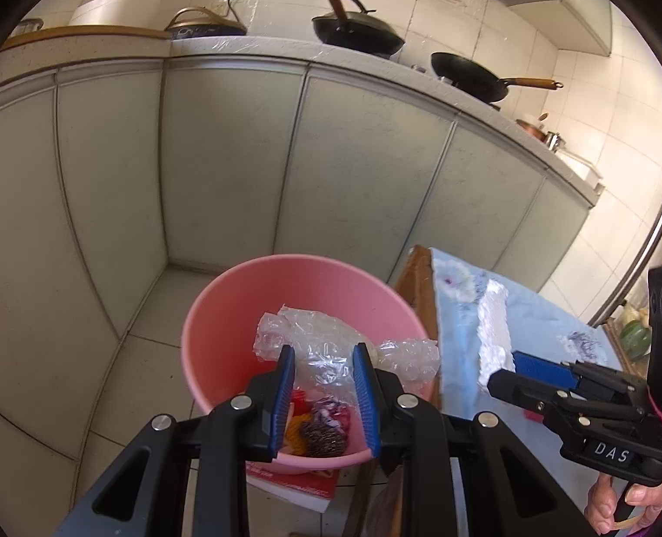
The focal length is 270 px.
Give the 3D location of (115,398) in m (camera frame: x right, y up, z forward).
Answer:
(-0.553, -0.323, 0.457)

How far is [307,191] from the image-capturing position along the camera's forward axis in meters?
0.711

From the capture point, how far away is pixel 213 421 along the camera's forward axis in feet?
0.211

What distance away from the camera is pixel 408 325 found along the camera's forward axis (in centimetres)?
26.6

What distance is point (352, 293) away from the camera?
312 millimetres

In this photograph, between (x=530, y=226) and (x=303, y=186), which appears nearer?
(x=303, y=186)

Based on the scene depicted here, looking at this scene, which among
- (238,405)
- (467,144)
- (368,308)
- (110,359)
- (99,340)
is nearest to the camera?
(238,405)

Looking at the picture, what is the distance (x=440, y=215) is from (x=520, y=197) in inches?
12.22

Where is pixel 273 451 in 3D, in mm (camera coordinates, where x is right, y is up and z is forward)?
(-16, -52, 62)

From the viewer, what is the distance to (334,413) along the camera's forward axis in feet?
1.118

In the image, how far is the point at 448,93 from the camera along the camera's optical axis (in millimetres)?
521

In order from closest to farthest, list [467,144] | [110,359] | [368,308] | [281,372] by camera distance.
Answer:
[281,372], [368,308], [110,359], [467,144]

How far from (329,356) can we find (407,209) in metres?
0.693

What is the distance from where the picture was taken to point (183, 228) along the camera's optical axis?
758mm

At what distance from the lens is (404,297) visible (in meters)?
0.402

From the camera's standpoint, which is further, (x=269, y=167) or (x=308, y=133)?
(x=269, y=167)

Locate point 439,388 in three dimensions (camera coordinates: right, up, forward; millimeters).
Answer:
(99, -107, 211)

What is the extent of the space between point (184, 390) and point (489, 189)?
1.031m

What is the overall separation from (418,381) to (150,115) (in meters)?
0.769

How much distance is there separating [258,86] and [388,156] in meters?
0.377

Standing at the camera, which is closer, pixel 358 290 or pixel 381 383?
pixel 381 383

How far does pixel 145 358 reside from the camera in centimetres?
57.6

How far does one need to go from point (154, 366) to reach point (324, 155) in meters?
0.722
